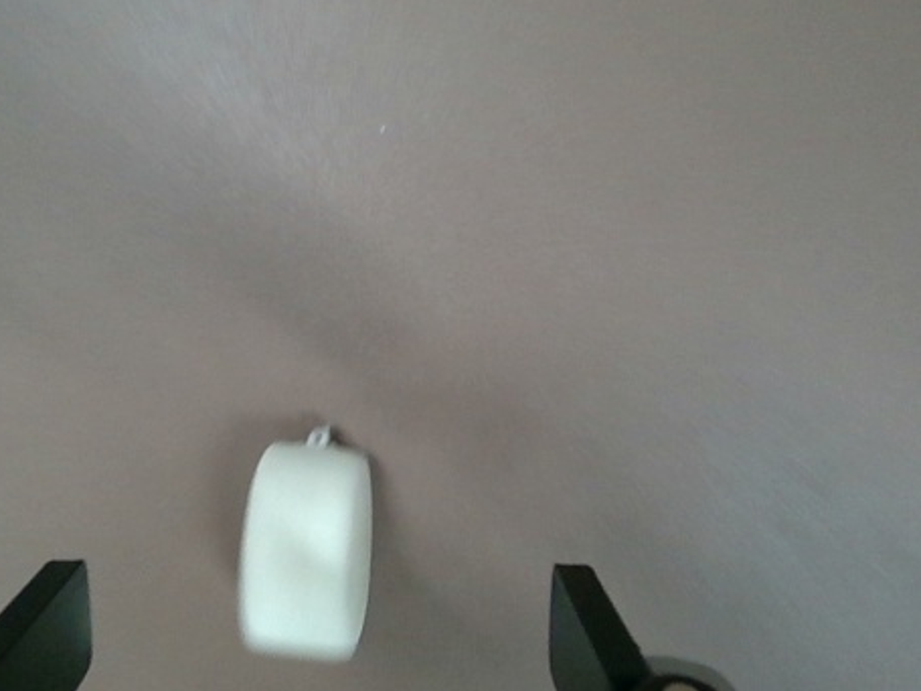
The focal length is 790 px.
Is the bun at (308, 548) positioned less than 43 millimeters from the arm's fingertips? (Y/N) N
